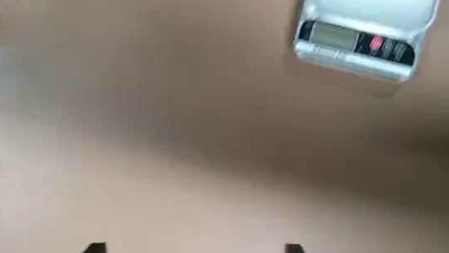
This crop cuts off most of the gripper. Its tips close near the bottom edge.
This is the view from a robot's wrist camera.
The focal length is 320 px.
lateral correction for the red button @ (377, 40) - Right
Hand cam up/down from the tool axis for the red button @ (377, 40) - Up
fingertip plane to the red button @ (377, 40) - 25.0 centimeters
